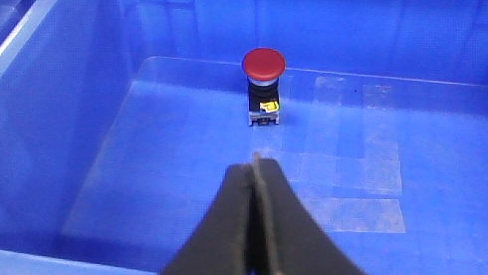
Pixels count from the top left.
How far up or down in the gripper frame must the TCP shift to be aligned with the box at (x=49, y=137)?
In the end effector's frame, the vertical correction needed to align with the box at (x=49, y=137) is 112 mm down.
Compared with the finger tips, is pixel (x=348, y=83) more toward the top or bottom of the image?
Pixel (x=348, y=83) is closer to the top edge than the finger tips.
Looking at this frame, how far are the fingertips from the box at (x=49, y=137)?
From the end effector fingertips to the box at (x=49, y=137) it is 299 mm.
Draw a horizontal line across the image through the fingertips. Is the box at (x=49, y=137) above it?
Yes.
